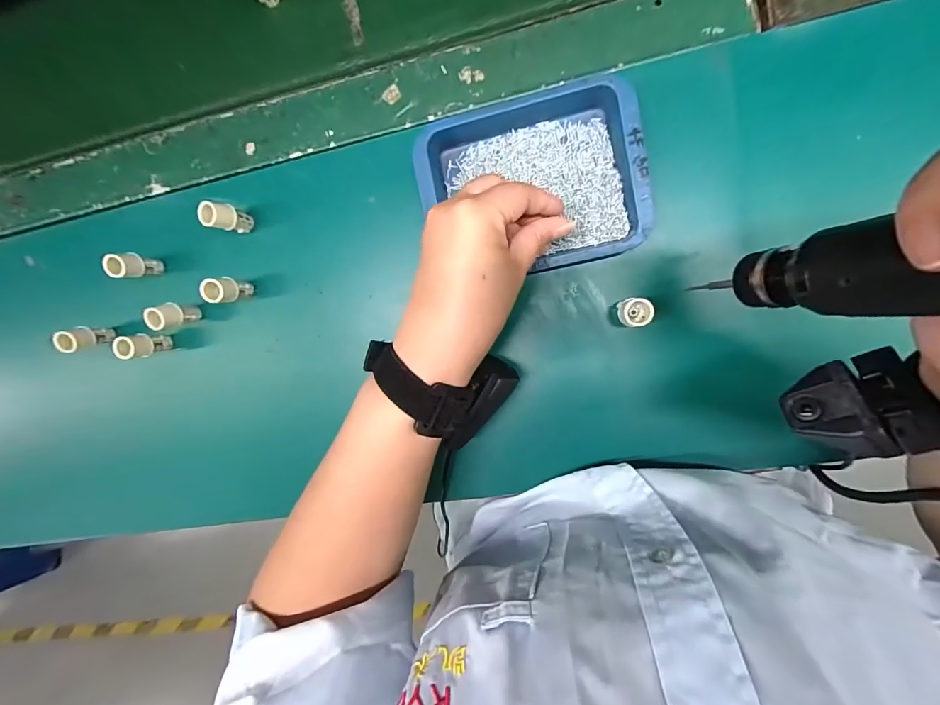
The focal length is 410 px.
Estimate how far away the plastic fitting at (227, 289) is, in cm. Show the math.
Edges: (198, 291), (255, 288)
Actual size ≈ 4.7 cm
Size in the image = √((255 - 198)² + (291 - 288)²) = 57 px
Distance = focal length × actual size / size in the image = 410 × 4.7 / 57 = 33.8 cm
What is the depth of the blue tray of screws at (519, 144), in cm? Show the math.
Edges: (422, 207), (647, 156)
Actual size ≈ 16.9 cm
Size in the image = √((647 - 422)² + (207 - 156)²) = 231 px
Distance = focal length × actual size / size in the image = 410 × 16.9 / 231 = 30.0 cm
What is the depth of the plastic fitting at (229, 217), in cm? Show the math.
Edges: (196, 211), (255, 222)
Actual size ≈ 4.8 cm
Size in the image = √((255 - 196)² + (222 - 211)²) = 60 px
Distance = focal length × actual size / size in the image = 410 × 4.8 / 60 = 32.8 cm
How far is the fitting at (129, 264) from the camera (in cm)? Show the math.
Edges: (101, 267), (164, 264)
Actual size ≈ 5.4 cm
Size in the image = √((164 - 101)² + (267 - 264)²) = 63 px
Distance = focal length × actual size / size in the image = 410 × 5.4 / 63 = 35.1 cm
